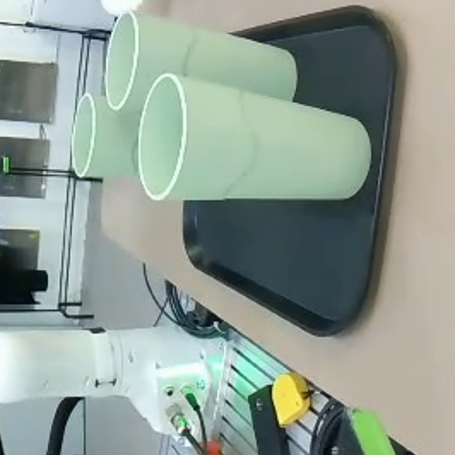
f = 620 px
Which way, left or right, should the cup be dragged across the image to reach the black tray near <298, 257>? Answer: right
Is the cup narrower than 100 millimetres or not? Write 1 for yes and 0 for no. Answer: 1
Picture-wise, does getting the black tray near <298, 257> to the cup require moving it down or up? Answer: up
